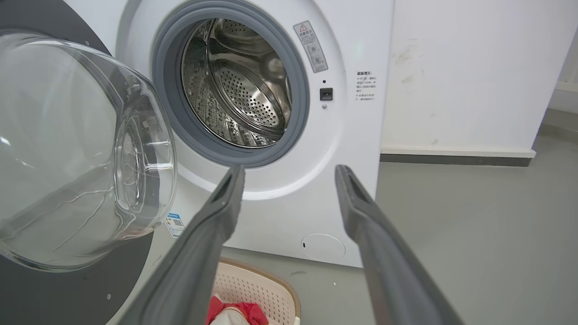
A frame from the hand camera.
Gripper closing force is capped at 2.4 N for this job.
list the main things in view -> front-load washing machine, laundry basket, red and white cloth, gripper fingers
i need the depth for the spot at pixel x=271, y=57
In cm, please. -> 76.8 cm
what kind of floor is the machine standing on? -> smooth grey floor
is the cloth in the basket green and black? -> no, it's red and white
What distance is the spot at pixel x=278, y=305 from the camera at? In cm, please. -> 50.3 cm
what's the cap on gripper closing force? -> 2.4 N
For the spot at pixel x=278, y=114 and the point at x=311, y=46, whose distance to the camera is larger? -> The spot at pixel x=278, y=114
